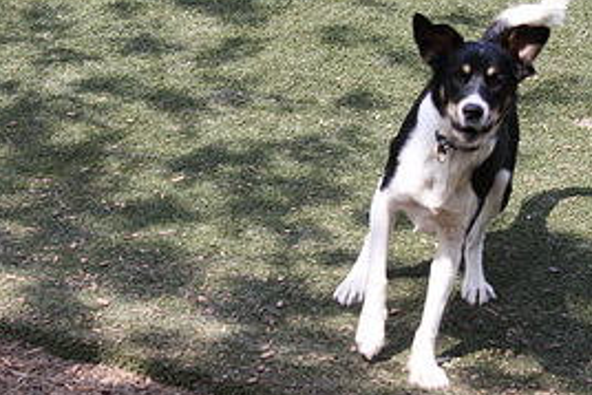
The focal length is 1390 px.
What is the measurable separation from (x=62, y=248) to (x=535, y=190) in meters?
2.08

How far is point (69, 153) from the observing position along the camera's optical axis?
6.22 metres

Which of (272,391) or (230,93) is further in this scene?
(230,93)

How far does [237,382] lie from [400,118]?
2281 millimetres

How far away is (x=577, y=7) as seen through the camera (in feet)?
25.5

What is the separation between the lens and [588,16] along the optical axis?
7.69 m

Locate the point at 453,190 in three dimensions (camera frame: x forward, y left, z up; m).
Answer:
(4.75, -0.54, 0.02)

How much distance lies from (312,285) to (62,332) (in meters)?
1.01

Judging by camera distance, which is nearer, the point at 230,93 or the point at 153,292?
the point at 153,292

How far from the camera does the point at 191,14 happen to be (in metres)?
7.59

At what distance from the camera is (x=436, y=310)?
477cm

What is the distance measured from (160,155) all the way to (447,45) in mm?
1880

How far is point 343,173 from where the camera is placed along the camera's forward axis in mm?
6143

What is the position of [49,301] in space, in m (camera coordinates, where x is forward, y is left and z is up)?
(5.08, 0.91, -0.38)

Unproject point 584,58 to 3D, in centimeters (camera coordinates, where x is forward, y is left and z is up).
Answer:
(727, -150, 72)

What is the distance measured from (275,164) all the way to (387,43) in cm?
144

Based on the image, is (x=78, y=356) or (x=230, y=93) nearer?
(x=78, y=356)

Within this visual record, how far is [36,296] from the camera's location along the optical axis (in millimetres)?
5106

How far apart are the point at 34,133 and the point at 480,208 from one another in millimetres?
2309

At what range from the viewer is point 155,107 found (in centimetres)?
666

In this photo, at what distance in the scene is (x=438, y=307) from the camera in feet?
15.7
